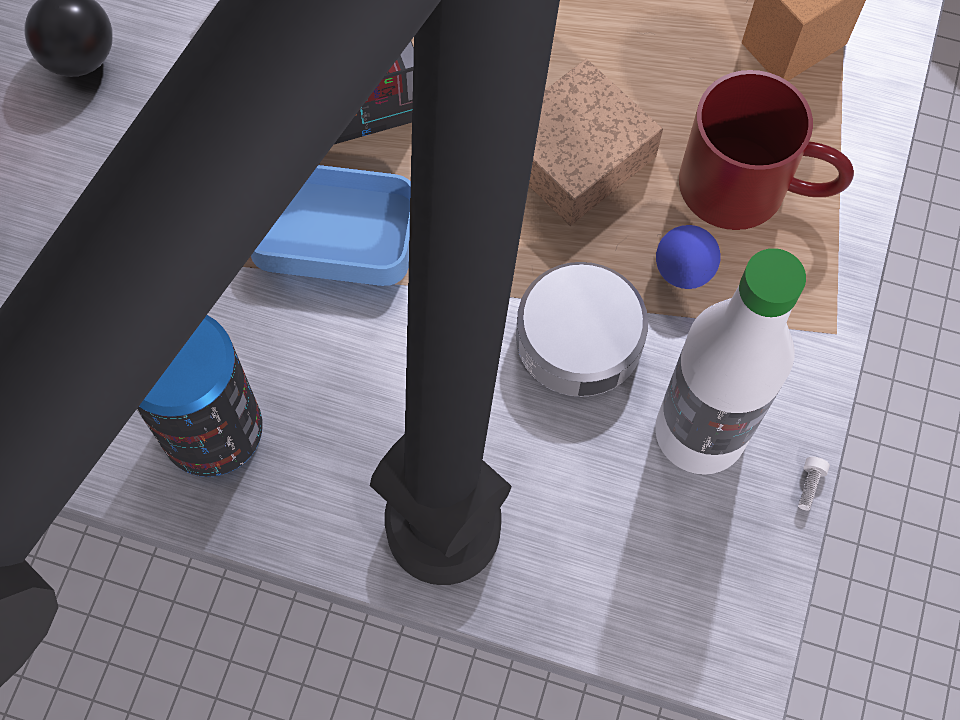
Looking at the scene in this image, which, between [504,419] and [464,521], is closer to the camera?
[464,521]

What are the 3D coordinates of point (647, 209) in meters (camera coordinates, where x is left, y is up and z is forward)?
(-0.117, 0.105, 0.939)

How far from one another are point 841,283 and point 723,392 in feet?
0.735

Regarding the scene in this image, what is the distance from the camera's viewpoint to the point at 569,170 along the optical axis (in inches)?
35.68

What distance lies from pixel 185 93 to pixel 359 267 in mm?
579

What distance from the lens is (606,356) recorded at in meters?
0.859

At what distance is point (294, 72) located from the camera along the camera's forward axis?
1.017 feet

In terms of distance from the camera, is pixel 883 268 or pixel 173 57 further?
pixel 173 57

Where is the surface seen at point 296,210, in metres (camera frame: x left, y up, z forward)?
(0.127, 0.104, 0.934)

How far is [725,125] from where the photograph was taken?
3.091 ft

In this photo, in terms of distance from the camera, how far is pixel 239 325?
904 mm

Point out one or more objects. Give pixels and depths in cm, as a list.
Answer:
- tray [342,229]: 92.8 cm
- bottle [731,367]: 72.3 cm

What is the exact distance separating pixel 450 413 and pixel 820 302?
39.0cm

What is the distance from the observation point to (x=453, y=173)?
0.440 meters

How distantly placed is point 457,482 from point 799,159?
0.339m

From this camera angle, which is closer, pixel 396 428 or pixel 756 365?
pixel 756 365

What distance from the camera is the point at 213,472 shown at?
852 mm

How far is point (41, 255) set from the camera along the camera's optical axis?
0.332 m
